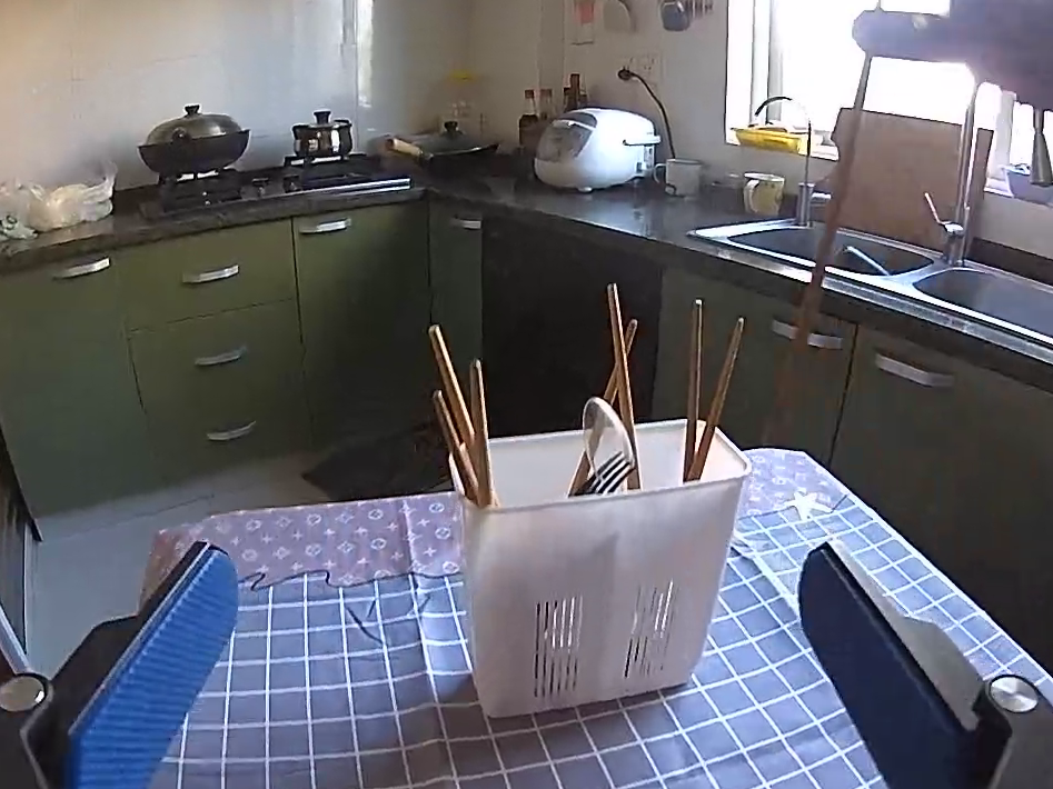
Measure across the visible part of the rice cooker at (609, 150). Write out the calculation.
Physical size ≈ 32.3 cm
Opposite edges: (535, 150), (655, 150)
Size in pixels = 655 − 535 = 120 px
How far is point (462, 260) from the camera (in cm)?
180.0
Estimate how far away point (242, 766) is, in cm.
31.5
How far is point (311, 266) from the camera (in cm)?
176.0
